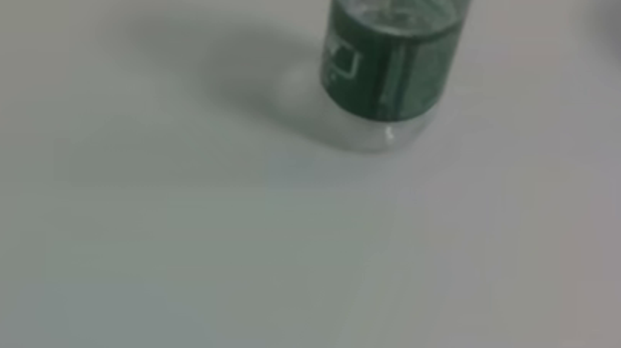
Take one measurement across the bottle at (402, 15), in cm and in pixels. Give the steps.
Actual span ≈ 5.2 cm
Endpoints: (331, 5), (462, 25)
Span in pixels = sqrt((462 - 331)^2 + (25 - 5)^2) = 133 px
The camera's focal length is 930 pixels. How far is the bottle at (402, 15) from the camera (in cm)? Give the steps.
Distance from the camera = focal length * actual span / span in pixels = 930 * 5.2 / 133 = 36.4 cm
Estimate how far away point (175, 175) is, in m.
0.410
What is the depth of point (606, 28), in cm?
47.0
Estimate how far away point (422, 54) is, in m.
0.371
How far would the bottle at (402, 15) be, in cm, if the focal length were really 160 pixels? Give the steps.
Distance from the camera = focal length * actual span / span in pixels = 160 * 5.2 / 133 = 6.3 cm
